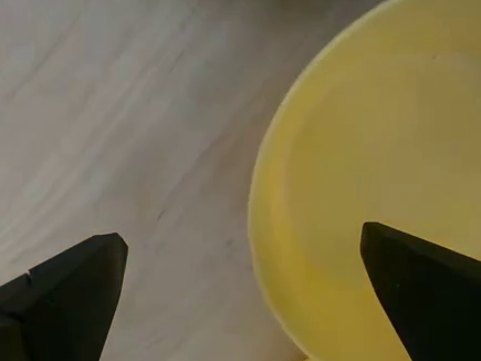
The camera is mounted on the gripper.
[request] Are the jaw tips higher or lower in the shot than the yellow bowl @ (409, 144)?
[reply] Lower
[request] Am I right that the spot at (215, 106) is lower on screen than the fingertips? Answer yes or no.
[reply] No
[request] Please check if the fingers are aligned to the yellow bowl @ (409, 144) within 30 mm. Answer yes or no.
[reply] No
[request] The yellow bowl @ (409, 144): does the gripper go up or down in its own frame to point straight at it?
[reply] up
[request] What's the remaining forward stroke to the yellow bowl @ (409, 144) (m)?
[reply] 0.033
